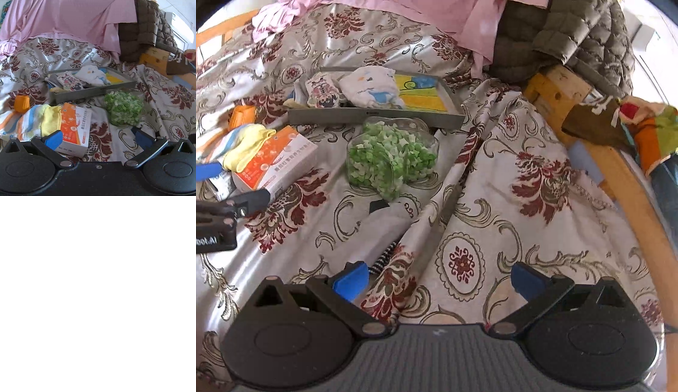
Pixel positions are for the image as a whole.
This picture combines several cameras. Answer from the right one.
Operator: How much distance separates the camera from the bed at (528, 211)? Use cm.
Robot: 31.9
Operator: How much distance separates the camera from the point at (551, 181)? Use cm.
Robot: 33.7
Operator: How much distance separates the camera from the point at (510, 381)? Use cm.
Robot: 3.7
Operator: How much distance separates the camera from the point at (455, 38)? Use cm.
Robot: 63.7
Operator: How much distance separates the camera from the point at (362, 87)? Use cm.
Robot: 35.0
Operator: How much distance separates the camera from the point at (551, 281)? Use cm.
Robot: 8.6
